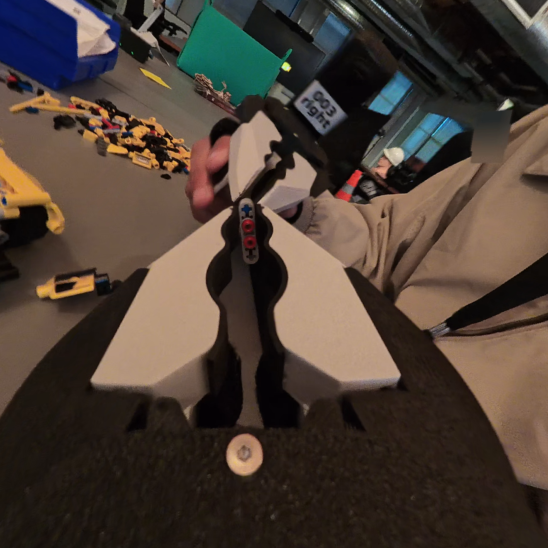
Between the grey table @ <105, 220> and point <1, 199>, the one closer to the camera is point <1, 199>.
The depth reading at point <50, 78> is 0.378 meters.
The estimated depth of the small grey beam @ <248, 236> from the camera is 0.132 meters.
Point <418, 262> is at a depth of 0.405 meters.
